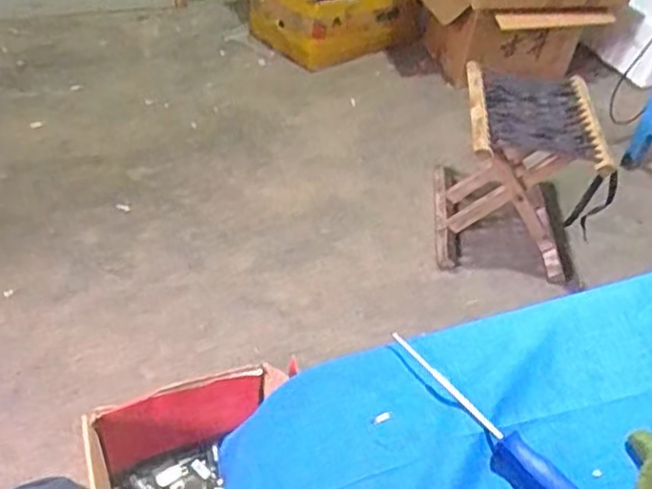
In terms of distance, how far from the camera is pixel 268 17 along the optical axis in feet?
6.590

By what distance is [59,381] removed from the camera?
117.7 centimetres

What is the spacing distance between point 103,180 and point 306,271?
20.85 inches

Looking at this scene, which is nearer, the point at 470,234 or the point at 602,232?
the point at 470,234

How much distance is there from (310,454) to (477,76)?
3.849 feet

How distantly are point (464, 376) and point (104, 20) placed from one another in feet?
6.224

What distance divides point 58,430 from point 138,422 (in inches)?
9.25

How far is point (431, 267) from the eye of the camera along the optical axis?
1461mm

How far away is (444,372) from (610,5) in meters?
1.798

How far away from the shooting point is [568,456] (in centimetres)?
44.4

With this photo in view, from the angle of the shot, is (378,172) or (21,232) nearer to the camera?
(21,232)

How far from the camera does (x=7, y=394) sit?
114.7 cm

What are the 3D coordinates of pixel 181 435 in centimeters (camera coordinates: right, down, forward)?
(-20.6, 27.2, 101.1)

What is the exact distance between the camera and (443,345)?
49.4 centimetres

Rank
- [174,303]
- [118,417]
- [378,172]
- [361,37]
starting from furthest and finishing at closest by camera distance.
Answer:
[361,37] > [378,172] > [174,303] > [118,417]

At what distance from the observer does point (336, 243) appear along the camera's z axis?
1505 mm

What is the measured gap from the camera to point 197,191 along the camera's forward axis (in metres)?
1.575

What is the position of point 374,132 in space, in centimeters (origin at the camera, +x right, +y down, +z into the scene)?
(12.3, -28.6, 181.0)

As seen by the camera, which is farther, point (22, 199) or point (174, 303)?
point (22, 199)

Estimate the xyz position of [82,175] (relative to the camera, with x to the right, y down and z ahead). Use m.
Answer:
(-0.552, -0.156, 1.610)

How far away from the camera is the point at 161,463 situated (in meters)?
1.046

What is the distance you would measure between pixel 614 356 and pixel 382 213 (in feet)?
3.594

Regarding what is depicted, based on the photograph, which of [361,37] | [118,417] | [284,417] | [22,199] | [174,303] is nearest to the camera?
[284,417]
